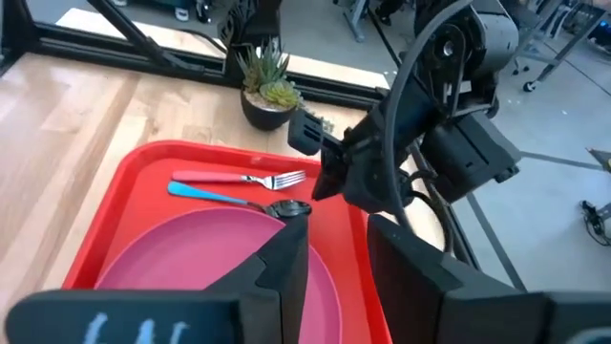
### What's the spatial distance between the spot at (44,288) and the spot at (510,112)? Use metres.
Roughly 3.59 m.

### What's the distance to the spot at (144,129) from the camera position? Use metres.
Its depth is about 0.48 m.

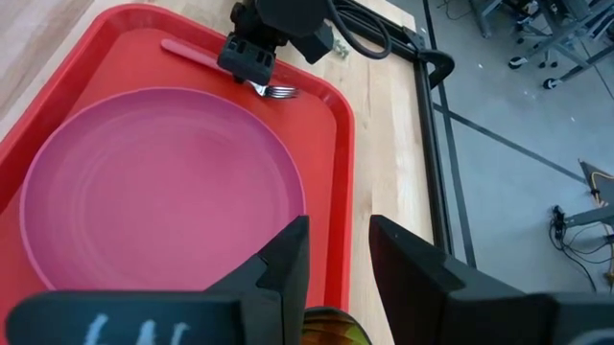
### What's the spatial distance between the spot at (564,76) and the spot at (578,64)? Use metres.
Roughly 0.39 m.

### What's the distance to the spot at (379,251) from the camera position? Use metres.
Its depth is about 0.09 m.

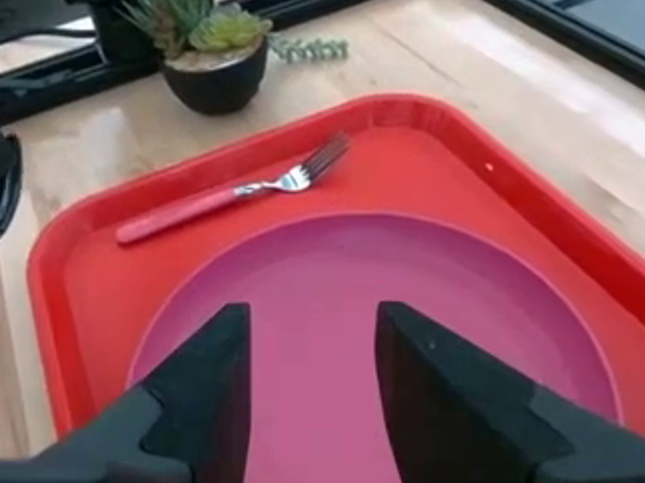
### What's the spatial distance between the spot at (190,446) and the spot at (316,300)? Use metres.
Roughly 0.35 m.

### What's the distance to the spot at (60,220) from the camera position? Use metres.
Its depth is about 0.46 m.

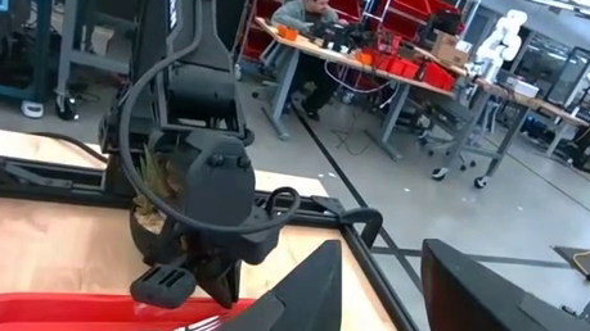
### What's the spatial distance between the spot at (462,209) and the spot at (84,107)? Use metres.
Roughly 2.88 m.

### What's the distance to the spot at (499,241) from the camera position? Use metres.
Its depth is about 3.01 m.

